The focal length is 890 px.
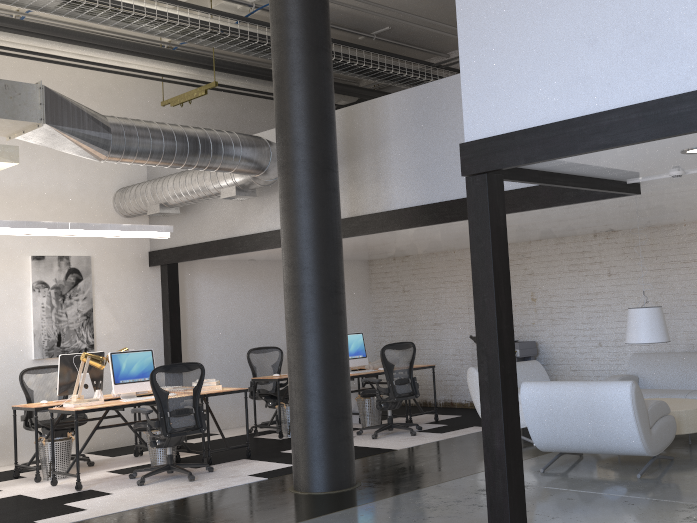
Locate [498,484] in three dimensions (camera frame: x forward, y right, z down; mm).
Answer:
(4959, 844, 1253)

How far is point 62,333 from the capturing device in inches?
416

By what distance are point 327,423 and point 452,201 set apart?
2.20 metres

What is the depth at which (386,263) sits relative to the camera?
13.8 metres

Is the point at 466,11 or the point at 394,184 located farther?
the point at 394,184

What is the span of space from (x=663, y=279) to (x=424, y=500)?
203 inches

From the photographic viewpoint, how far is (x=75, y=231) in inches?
358

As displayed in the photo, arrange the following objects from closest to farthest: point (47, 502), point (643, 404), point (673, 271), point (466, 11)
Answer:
point (466, 11), point (643, 404), point (47, 502), point (673, 271)

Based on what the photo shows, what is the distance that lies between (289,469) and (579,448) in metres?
2.78

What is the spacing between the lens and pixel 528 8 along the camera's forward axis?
4815 mm

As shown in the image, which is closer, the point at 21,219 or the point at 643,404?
the point at 643,404

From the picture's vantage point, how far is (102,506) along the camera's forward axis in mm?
7370

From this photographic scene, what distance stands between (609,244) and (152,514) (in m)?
6.63

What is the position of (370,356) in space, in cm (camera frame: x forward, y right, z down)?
(1399, 35, 150)

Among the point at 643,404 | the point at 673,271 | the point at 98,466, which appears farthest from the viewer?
the point at 673,271

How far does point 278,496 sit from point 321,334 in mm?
1354

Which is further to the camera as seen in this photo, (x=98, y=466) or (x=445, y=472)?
(x=98, y=466)

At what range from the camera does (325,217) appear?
748cm

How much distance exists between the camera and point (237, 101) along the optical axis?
12.6 meters

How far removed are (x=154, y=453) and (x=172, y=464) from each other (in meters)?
0.80

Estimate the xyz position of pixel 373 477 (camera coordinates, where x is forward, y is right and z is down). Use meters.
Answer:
(7.82, 0.22, 1.90)

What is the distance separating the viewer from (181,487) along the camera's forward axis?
314 inches

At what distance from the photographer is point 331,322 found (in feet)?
24.4
